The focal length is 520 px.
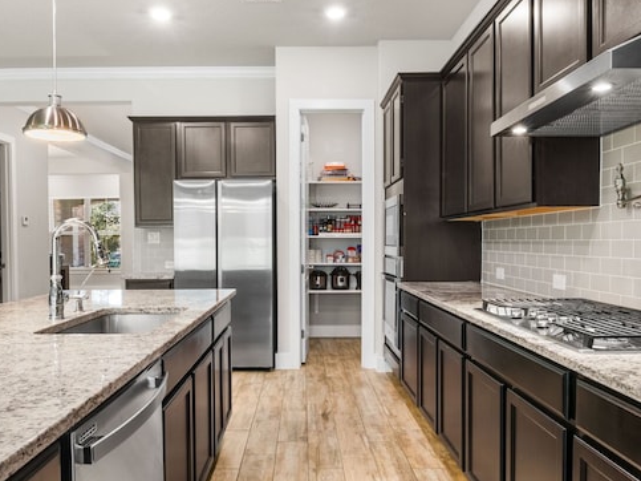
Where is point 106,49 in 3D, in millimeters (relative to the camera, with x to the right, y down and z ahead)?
(-1988, -1764, 4836)

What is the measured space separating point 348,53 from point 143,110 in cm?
218

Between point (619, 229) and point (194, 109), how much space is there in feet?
13.9

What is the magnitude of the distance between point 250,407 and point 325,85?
2976mm

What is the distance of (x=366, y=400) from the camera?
3804mm

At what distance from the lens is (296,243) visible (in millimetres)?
4875

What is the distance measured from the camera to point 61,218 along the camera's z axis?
10833mm

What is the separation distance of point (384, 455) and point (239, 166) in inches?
125

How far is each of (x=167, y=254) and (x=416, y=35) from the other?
3.26 metres

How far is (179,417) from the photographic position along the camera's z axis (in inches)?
70.7

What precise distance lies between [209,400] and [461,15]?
11.8 ft

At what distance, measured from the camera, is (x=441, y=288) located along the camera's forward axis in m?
3.42

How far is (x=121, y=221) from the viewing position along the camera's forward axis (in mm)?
10190

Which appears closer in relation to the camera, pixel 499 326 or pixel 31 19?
pixel 499 326

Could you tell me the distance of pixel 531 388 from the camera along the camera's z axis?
163cm

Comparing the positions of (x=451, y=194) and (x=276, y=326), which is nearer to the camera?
(x=451, y=194)

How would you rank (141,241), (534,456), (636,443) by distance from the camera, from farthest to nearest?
(141,241) > (534,456) > (636,443)

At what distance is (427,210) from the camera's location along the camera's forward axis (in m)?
3.90

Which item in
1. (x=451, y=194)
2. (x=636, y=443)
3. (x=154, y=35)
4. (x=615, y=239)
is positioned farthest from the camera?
(x=154, y=35)

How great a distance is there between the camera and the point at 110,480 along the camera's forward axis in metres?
1.10

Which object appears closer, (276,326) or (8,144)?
(276,326)

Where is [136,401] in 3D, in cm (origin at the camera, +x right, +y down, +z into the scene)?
(-47, 41, 128)

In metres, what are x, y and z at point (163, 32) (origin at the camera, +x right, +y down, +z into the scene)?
(-1.35, -1.78, 4.49)
